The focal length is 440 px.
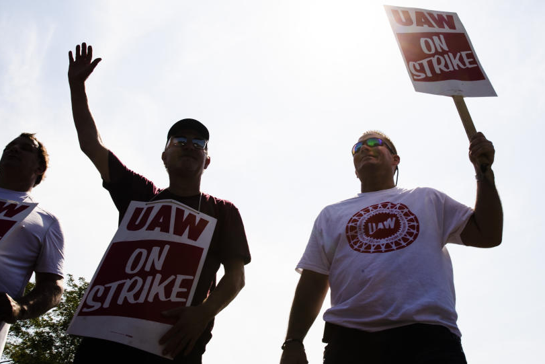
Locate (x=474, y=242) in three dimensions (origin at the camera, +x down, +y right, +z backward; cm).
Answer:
(39, 129, -288)

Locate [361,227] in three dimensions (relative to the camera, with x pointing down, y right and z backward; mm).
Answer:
(311, 610, -3064)

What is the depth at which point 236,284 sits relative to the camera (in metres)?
2.81

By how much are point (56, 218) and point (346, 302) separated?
2245mm

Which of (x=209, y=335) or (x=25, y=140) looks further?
(x=25, y=140)

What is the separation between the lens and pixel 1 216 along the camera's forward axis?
2.99 metres

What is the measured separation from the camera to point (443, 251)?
9.39 feet

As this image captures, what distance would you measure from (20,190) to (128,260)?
1.61 metres

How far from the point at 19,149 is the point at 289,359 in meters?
2.80

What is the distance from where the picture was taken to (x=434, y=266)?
105 inches

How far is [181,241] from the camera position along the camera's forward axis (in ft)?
8.87

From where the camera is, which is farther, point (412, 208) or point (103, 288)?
point (412, 208)

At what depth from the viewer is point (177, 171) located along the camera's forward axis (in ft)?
10.5

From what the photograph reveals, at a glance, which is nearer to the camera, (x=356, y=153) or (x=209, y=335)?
(x=209, y=335)

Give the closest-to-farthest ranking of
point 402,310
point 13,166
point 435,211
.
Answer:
1. point 402,310
2. point 435,211
3. point 13,166

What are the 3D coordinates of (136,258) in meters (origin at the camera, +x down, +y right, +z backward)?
(0.46, -0.81, -2.61)

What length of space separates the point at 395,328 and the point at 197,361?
113 cm

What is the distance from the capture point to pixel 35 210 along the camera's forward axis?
320 centimetres

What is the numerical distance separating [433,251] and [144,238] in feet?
5.85

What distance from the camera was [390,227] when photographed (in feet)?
9.66

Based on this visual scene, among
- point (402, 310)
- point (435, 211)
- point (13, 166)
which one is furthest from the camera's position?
point (13, 166)

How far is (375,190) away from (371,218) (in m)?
0.54

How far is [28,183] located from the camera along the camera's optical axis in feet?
11.9
